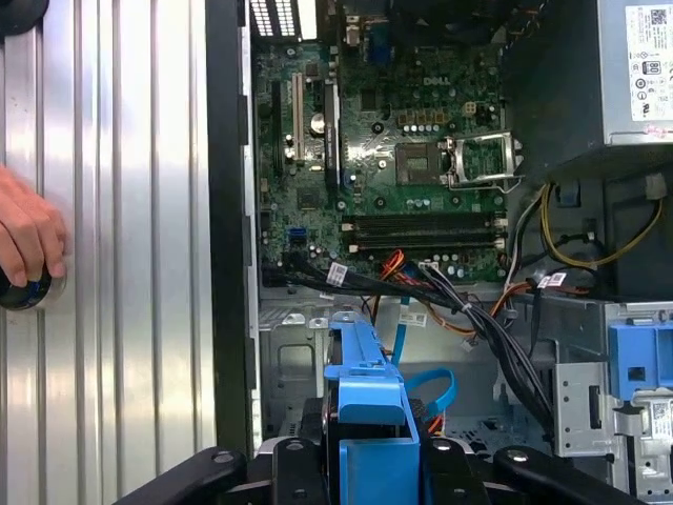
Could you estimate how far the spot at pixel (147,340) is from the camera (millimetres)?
About 429 millimetres
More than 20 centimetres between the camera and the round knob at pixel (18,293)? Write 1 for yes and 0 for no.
1
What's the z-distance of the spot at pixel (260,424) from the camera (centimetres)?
About 26.1 centimetres
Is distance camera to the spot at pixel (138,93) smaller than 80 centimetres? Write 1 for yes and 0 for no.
1
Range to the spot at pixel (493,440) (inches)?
About 15.4 inches
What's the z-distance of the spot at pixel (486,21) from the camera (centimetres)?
About 34.2 centimetres
